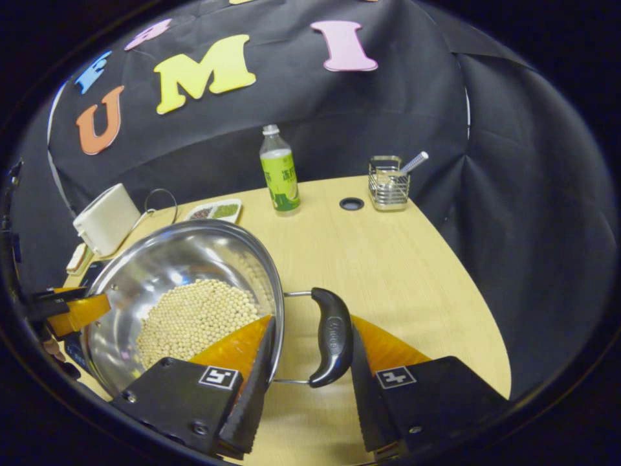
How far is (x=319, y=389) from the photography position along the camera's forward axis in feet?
0.56

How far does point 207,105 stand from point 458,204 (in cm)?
105.6

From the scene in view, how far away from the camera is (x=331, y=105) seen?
0.53 meters

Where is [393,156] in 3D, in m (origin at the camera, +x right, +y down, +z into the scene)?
(0.200, -0.208, 0.441)

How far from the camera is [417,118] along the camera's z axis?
54.9 cm

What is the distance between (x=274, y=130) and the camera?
0.34m

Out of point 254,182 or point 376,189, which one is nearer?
point 376,189

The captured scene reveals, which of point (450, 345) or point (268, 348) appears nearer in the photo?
point (268, 348)

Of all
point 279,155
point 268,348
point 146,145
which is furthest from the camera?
point 146,145

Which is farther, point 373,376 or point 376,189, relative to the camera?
point 376,189

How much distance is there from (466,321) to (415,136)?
26.64 inches

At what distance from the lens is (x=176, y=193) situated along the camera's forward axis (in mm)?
640

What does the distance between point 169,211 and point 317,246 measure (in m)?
0.51

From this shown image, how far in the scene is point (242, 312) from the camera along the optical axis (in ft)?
0.62

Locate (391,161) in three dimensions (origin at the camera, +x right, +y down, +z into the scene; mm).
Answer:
(194, -194, 441)

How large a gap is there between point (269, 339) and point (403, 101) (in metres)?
0.78

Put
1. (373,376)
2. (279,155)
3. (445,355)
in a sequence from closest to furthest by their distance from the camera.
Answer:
1. (373,376)
2. (445,355)
3. (279,155)

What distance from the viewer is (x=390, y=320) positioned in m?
0.23

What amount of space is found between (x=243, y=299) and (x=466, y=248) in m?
0.92

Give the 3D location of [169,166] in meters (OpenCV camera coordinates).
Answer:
(-0.492, -0.269, 0.572)

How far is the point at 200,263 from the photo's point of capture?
221mm

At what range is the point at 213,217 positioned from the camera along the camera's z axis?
45.2 centimetres

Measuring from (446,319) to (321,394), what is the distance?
19.4cm
